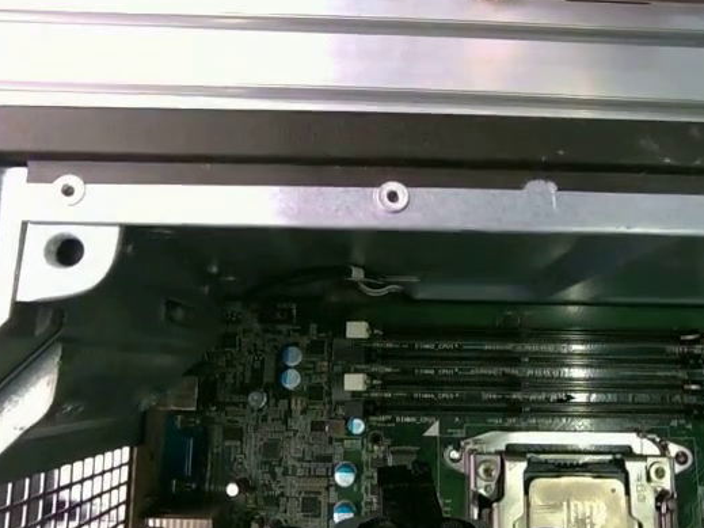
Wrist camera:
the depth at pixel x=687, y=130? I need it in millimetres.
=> 82 mm
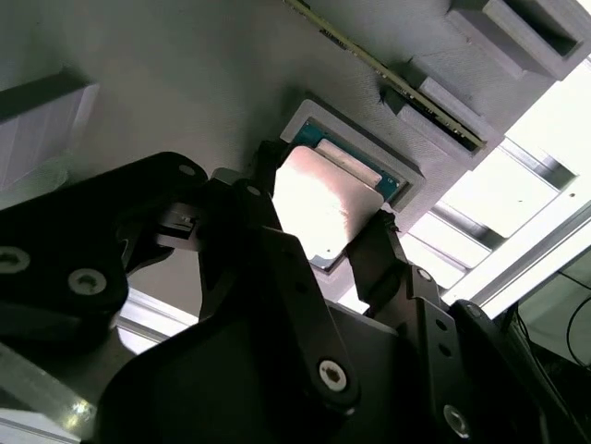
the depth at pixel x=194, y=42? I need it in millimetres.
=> 130 mm
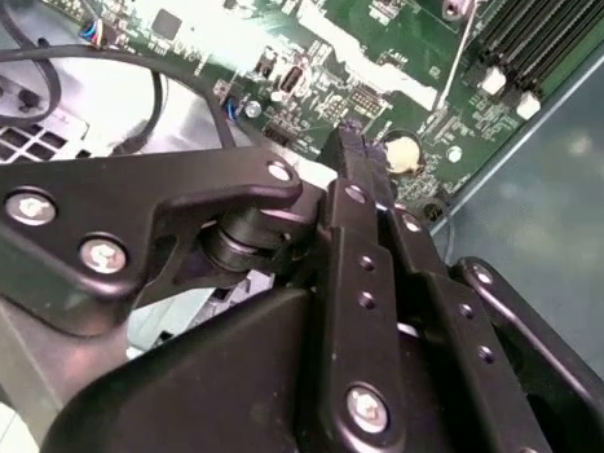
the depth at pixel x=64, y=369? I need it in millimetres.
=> 66 mm
